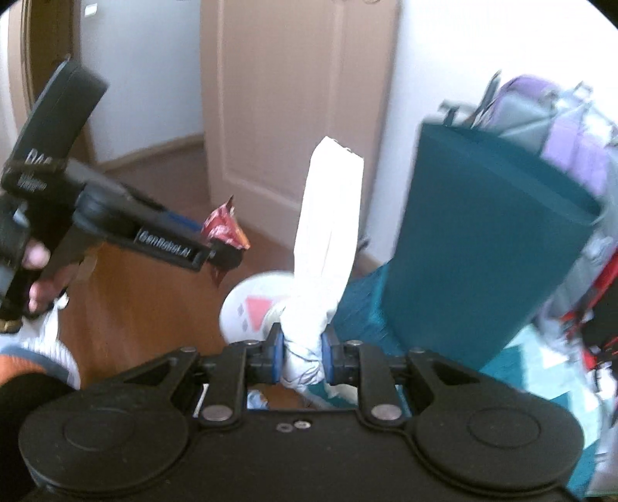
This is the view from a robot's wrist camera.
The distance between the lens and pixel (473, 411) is 5.1 centimeters.
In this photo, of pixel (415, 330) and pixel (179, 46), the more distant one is pixel (179, 46).
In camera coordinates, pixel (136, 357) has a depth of 72.7 centimeters.
